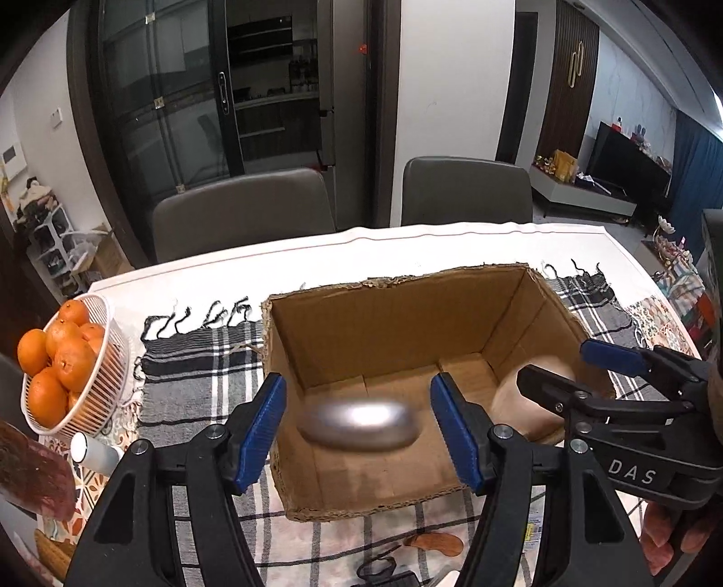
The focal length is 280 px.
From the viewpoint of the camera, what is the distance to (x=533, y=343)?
0.758 feet

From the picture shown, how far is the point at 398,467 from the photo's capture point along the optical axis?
241 millimetres

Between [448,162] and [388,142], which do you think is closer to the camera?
[448,162]

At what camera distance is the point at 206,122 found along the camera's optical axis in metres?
0.943

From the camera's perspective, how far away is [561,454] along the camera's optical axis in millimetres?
61

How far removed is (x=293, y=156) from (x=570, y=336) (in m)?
3.272

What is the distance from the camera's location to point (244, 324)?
1.197 ft

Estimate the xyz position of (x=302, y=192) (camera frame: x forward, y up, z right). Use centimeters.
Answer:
(47.0, 21.0, -10.3)

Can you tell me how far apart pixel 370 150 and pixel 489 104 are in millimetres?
691

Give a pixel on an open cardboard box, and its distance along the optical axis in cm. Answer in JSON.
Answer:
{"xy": [406, 324], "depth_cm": 24.4}

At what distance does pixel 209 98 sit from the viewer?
0.857 m

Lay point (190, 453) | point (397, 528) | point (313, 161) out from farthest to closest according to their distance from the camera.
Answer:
point (313, 161)
point (397, 528)
point (190, 453)

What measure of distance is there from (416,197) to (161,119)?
128.9 cm

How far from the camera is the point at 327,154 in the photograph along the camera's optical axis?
54.07 inches

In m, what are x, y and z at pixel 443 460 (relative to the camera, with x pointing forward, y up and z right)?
(0.243, -0.157, 0.086)

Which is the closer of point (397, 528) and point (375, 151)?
point (397, 528)

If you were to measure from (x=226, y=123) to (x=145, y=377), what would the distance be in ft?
3.924

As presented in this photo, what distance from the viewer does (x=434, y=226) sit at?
0.529 meters
